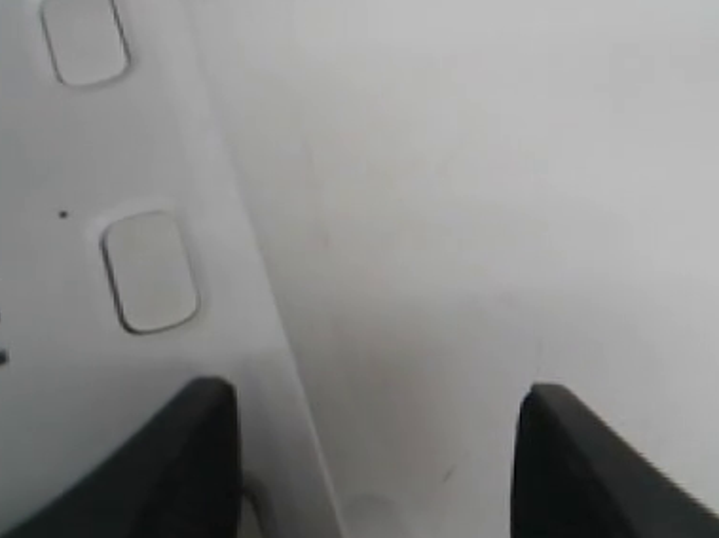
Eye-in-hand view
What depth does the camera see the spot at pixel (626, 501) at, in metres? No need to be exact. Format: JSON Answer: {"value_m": 0.09}
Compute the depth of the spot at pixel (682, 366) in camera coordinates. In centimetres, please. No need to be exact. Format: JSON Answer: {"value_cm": 16}
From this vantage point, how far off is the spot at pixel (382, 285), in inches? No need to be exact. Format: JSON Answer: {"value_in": 6}
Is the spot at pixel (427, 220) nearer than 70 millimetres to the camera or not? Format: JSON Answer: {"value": false}
